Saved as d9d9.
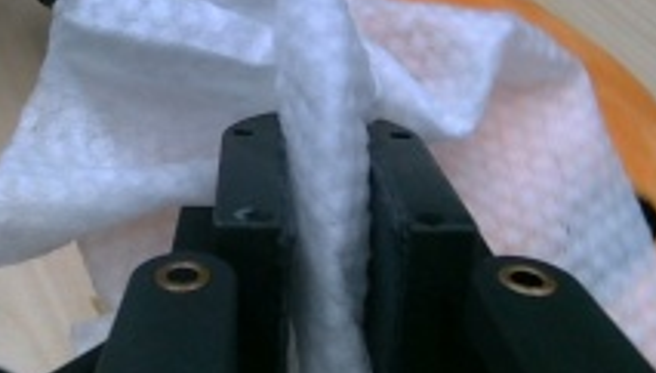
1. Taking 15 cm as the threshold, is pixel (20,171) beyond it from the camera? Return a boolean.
False
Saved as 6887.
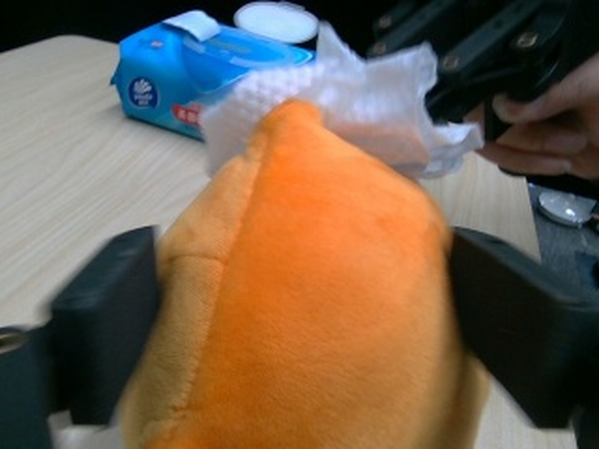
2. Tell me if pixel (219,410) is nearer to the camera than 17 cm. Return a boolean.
True
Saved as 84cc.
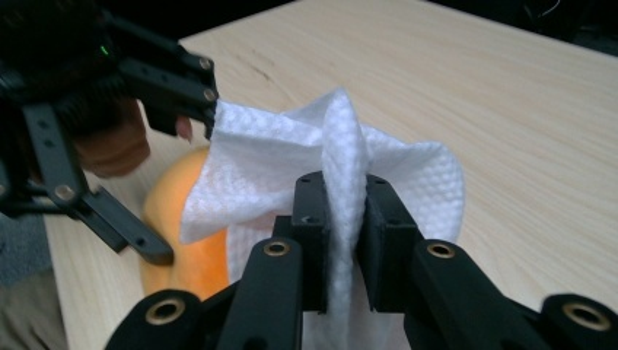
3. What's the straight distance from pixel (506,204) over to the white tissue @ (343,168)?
21.3 cm
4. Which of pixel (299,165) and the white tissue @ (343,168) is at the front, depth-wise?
The white tissue @ (343,168)
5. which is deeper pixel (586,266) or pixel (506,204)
Pixel (506,204)
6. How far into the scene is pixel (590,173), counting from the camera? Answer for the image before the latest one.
22.3 cm
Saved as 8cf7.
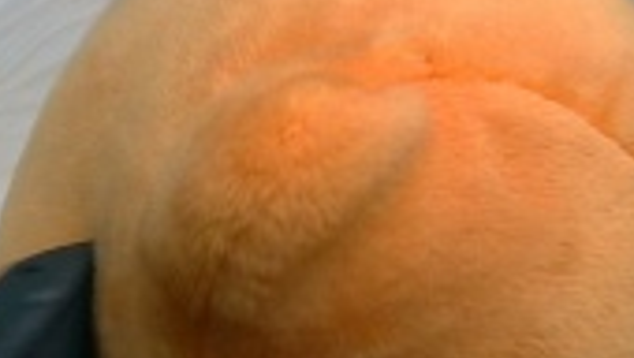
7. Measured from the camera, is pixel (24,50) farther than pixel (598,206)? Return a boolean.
True
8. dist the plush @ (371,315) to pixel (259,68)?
2.7 cm
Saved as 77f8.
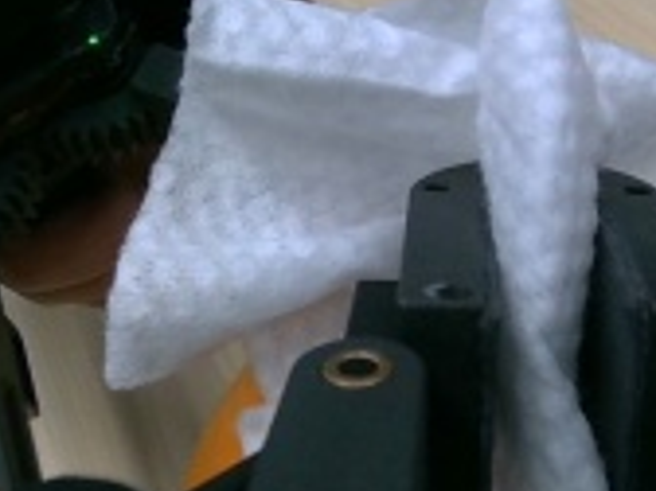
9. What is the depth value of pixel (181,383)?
26.1 cm
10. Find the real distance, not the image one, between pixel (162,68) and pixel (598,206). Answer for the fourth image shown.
4.7 cm
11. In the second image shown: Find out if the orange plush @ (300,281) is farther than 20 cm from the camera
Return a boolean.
False
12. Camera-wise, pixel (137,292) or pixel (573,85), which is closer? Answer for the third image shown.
Pixel (137,292)
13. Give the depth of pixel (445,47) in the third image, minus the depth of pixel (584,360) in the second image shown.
35.5 cm
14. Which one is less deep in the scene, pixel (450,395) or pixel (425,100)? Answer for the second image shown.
Pixel (450,395)
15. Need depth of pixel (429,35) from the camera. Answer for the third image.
45.0 cm
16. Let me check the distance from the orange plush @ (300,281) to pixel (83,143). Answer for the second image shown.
32.1 cm
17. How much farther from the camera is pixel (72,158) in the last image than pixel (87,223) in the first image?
4.3 cm
